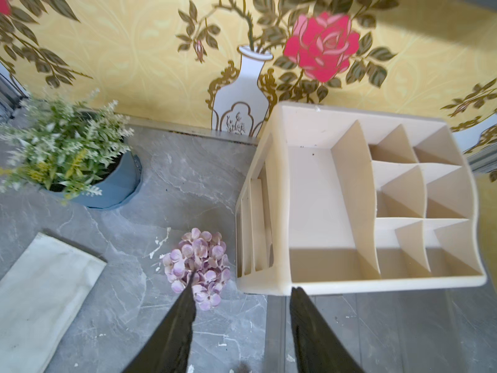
(1) How far across, left or right, is the cream organizer at (357, 206) from the jaws?
Solution: 0.114 meters right
(2) Robot, how far forward along the approach axis is the cream organizer at (357, 206) from your fingertips?
Solution: 0.109 meters
